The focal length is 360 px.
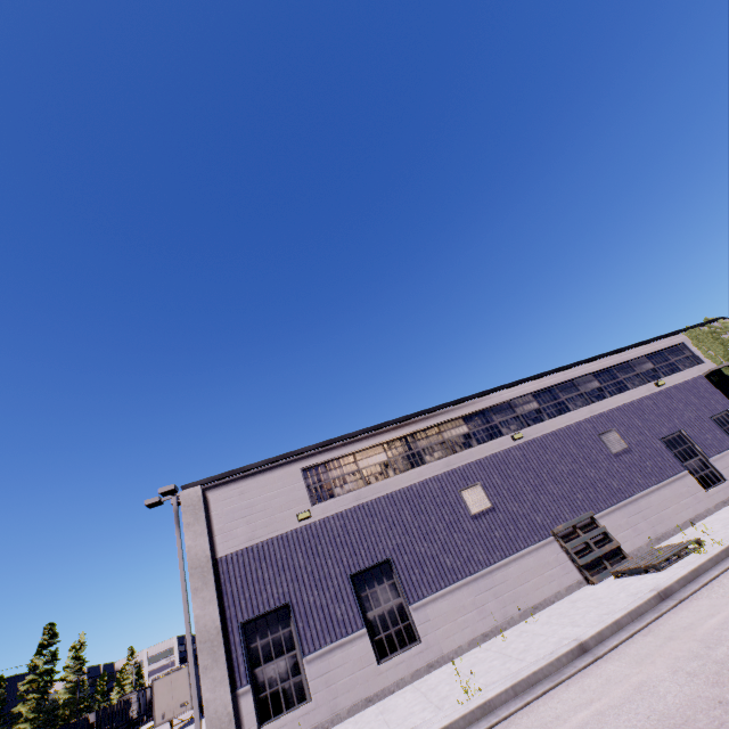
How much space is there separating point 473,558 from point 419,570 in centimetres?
198

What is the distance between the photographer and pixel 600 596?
10516 mm

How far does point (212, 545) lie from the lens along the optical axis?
12.1m

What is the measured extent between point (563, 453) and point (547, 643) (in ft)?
27.8

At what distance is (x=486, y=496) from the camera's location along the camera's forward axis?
1406cm

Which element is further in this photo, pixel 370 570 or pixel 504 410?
pixel 504 410

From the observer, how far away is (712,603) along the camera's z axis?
7.46 m

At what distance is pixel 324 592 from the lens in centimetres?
1167

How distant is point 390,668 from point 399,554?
306 centimetres

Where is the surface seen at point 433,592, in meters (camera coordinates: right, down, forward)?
(2.26, 7.49, 11.96)

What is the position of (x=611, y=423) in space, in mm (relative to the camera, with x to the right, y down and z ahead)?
(11311, 2691, 16719)

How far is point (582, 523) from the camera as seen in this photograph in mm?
13898

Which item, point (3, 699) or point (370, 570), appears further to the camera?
point (3, 699)

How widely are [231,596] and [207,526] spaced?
2325mm

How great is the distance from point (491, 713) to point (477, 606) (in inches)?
209

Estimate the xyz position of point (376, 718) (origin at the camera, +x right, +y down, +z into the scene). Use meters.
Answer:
(0.30, 8.74, 9.01)

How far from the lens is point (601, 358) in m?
19.0

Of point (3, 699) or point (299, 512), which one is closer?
point (299, 512)

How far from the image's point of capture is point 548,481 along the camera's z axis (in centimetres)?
1473

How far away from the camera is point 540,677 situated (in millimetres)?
7367

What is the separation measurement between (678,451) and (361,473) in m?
14.4

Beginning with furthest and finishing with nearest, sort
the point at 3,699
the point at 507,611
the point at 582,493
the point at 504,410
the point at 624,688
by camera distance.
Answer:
the point at 3,699 → the point at 504,410 → the point at 582,493 → the point at 507,611 → the point at 624,688

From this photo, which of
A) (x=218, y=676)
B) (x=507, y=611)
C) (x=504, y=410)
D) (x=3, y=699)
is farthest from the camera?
(x=3, y=699)
